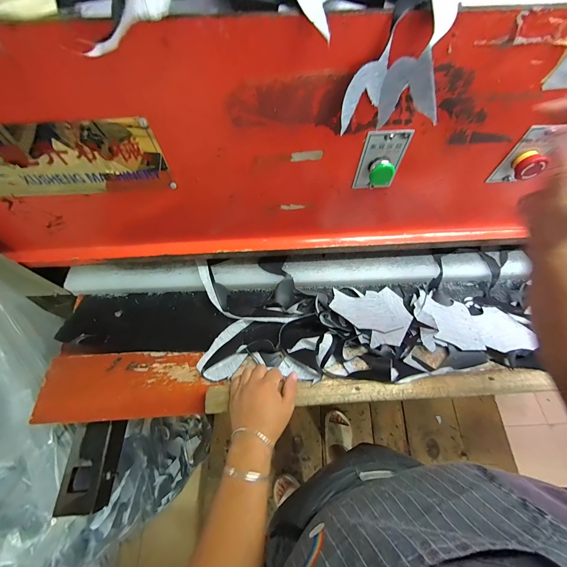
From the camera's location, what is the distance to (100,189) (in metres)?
0.38

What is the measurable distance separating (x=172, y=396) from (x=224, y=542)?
0.751 ft

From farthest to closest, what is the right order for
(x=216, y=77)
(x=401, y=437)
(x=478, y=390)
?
(x=401, y=437)
(x=478, y=390)
(x=216, y=77)

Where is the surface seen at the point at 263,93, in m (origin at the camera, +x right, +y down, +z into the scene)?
(-0.021, -0.208, 0.281)

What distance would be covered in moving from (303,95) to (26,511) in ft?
2.80

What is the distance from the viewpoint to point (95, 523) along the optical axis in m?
0.58

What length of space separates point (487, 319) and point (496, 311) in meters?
0.03

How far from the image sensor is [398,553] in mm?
174

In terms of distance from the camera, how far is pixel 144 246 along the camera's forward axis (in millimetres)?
492

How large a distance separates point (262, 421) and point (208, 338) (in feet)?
0.72

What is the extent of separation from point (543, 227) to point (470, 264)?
0.32 m

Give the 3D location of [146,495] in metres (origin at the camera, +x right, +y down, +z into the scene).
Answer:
(-0.417, 0.645, 0.783)

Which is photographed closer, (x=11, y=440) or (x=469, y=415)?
(x=11, y=440)

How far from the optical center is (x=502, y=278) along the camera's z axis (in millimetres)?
580

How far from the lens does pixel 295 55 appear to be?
0.824 feet

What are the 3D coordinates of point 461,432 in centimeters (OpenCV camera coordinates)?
(81.1, 67.9, 117.3)

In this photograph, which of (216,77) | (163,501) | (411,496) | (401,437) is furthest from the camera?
(401,437)

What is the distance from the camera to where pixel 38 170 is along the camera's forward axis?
34.4 cm

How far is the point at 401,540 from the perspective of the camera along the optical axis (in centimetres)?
18.2

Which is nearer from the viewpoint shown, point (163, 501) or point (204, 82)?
point (204, 82)

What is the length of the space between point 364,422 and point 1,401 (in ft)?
4.04

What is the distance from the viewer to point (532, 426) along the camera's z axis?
112.2cm

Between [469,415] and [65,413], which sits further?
[469,415]
